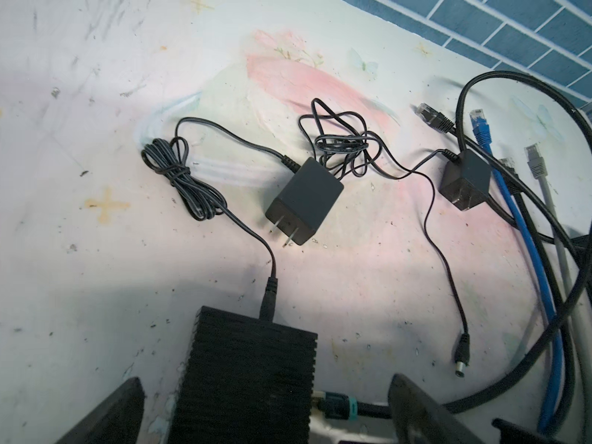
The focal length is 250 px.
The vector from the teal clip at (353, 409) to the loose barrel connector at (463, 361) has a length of 0.113 m.
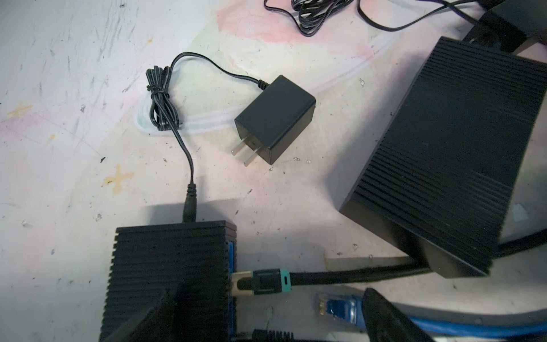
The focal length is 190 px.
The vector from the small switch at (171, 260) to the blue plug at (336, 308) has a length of 0.097 m.
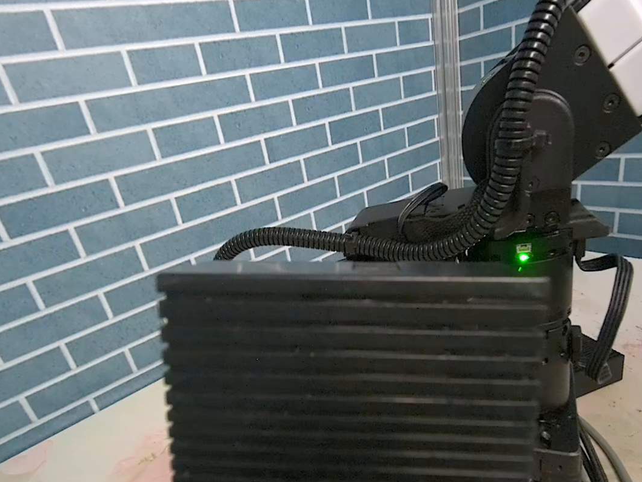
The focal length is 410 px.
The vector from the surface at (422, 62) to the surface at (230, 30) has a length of 0.386 m.
